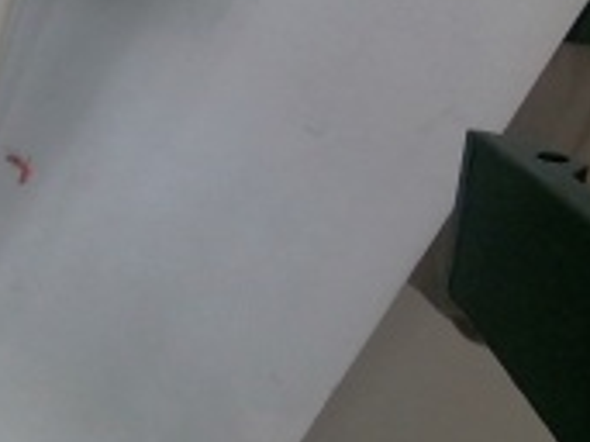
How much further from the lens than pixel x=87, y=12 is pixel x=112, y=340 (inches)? Approximately 1.5 inches.
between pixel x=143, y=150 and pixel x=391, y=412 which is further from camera Pixel x=391, y=412, I'd say.
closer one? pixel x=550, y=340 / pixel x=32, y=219 Pixel x=550, y=340 is in front.
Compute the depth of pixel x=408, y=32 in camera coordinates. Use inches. Estimated at 10.2 inches.
